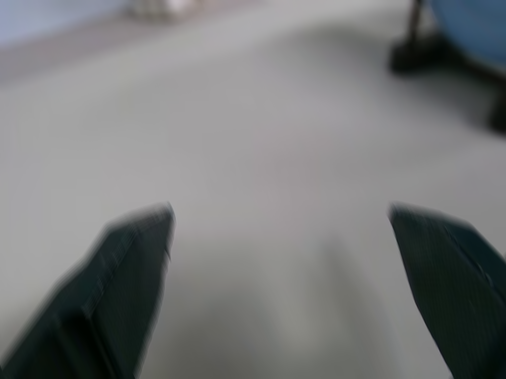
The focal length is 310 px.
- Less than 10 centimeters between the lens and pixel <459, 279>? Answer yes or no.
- Yes.
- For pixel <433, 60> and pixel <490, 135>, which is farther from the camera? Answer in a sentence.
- Given pixel <433, 60> and pixel <490, 135>, the farther one from the lens is pixel <433, 60>.
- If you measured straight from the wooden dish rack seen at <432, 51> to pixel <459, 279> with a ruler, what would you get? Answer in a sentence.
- distance from the wooden dish rack seen at <432, 51> to pixel <459, 279> is roughly 23 centimeters
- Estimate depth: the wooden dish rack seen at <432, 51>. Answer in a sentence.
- The distance from the camera to the wooden dish rack seen at <432, 51> is 24 centimeters.
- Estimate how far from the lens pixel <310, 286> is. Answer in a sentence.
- The depth of pixel <310, 286> is 12 centimeters.
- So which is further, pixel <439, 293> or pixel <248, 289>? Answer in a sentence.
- Of pixel <439, 293> and pixel <248, 289>, the one farther from the camera is pixel <248, 289>.
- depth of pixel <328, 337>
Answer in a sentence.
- Along the camera's viewing axis, pixel <328, 337> is 10 centimeters out.
